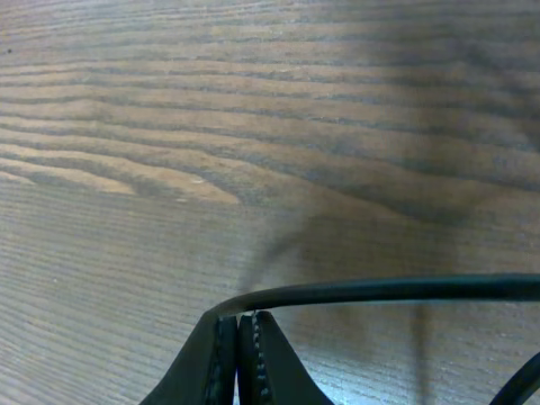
Q1. Pick the nearer of point column 117, row 142 and point column 488, row 308.
A. point column 117, row 142
B. point column 488, row 308
A1. B.

Q2. Estimate the camera's range to point column 287, row 296.
A. 0.108 m
B. 0.160 m
C. 0.351 m
D. 0.237 m
A2. B.

Q3. what is distance of point column 173, row 322 to the camera
A. 0.556 m
B. 0.308 m
C. 0.171 m
A3. C.

Q4. Find out if point column 192, row 317 is farther than 0.4 m from the camera
A. No
B. Yes
A4. A.

Q5. Please tell me the depth of point column 54, row 345 as seen from the camera.
A. 0.376 m
B. 0.186 m
A5. B.

Q6. Is the gap between the camera and point column 291, row 113 smaller than 0.43 m?
A. Yes
B. No
A6. A.

